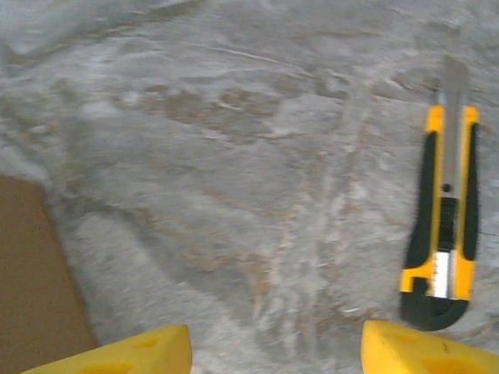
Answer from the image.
Does the box at 25,280 appear somewhere other than left of the photo's centre? Format: JSON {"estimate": "no"}
To spot the box at 25,280 near the beginning of an edge-to-edge sweep of the photo, should the sweep begin at the right or left edge? Format: JSON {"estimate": "left"}
If the gripper is at the image centre, which way, right or left, must it move in the image to reach the yellow-and-black utility knife at 443,236? Format: JSON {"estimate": "right"}
